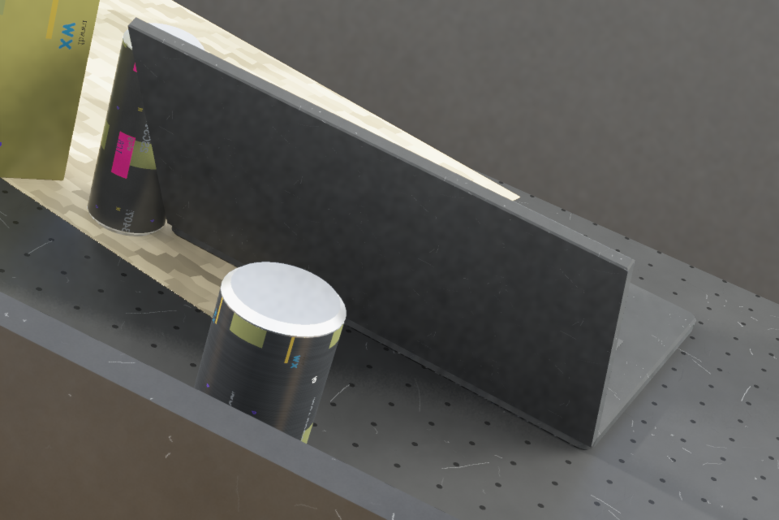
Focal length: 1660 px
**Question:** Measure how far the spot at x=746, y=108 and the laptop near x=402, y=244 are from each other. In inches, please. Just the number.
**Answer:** 28.1

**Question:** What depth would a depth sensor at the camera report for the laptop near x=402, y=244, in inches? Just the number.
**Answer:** 37.9

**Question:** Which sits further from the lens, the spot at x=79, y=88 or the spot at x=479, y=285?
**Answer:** spot at x=79, y=88

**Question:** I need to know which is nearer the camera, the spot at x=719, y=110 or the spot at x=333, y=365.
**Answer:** spot at x=333, y=365

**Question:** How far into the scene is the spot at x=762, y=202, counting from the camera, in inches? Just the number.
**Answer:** 63.3

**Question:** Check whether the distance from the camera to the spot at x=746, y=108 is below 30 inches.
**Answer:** no

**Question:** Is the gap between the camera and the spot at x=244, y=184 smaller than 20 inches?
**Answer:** no

